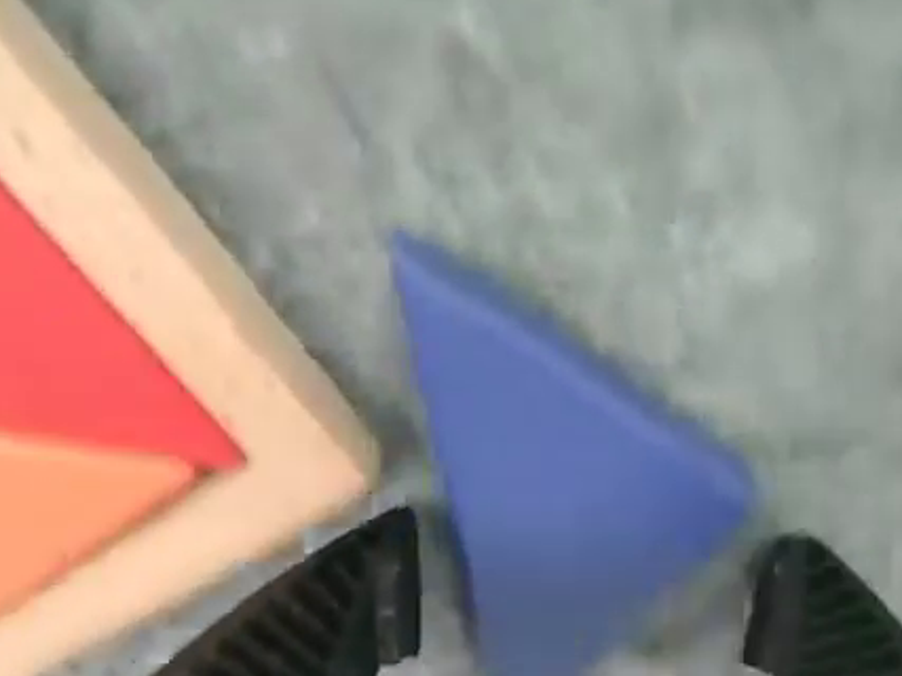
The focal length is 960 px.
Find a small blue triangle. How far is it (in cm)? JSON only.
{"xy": [592, 497], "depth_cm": 11.9}
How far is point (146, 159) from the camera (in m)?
0.105
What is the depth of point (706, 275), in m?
0.110
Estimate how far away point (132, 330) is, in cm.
10.7
